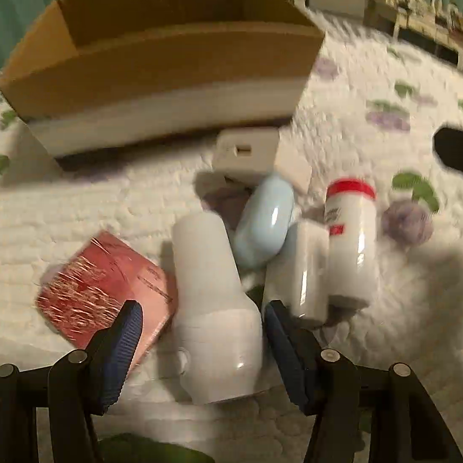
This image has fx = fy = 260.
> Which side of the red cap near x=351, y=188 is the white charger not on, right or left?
right
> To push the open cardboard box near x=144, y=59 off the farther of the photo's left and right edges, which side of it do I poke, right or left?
left
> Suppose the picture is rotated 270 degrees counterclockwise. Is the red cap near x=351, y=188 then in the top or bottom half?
bottom
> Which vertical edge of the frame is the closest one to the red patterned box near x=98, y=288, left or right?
left
